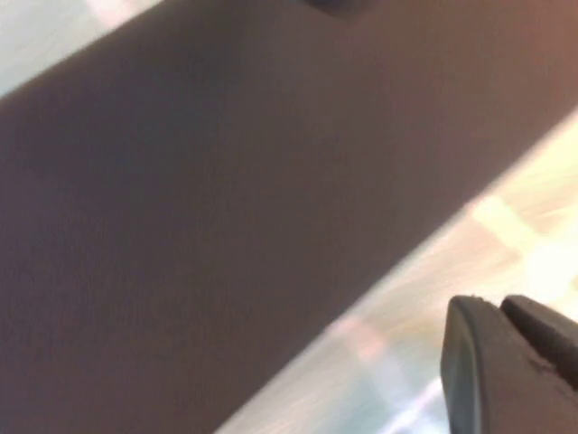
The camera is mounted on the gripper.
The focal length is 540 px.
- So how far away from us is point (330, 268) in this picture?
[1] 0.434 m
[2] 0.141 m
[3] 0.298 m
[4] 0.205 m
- 2
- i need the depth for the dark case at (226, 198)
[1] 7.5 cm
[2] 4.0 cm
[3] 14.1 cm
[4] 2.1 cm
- 3
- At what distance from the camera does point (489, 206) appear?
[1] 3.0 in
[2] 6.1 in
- 2
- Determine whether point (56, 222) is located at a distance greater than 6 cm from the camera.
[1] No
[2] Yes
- 2
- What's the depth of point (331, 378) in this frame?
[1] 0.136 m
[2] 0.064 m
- 1
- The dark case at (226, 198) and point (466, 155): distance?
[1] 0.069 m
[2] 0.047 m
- 1
